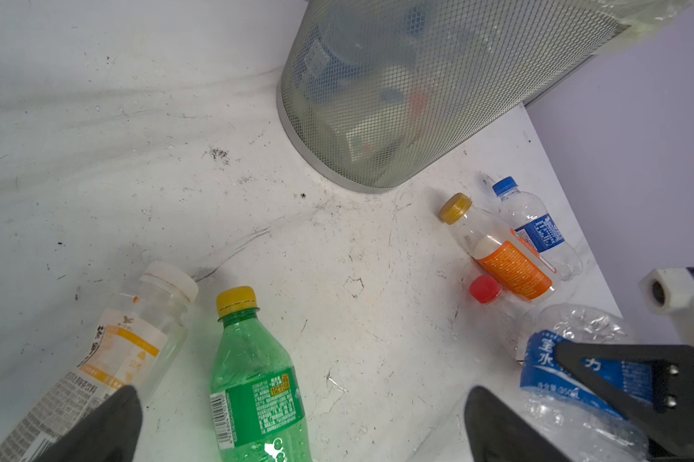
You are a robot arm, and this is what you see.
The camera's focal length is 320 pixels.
(1) Suppose someone exchanges the positions of the green bottle near (257, 406) and the white-capped bottle near (114, 357); where would the white-capped bottle near (114, 357) sit relative to the green bottle near (257, 406) in the photo, left or right?
Solution: Right
(2) Would sliding the white-capped bottle near (114, 357) rightward in the image start closing the horizontal gap to the green bottle near (257, 406)?
Solution: Yes
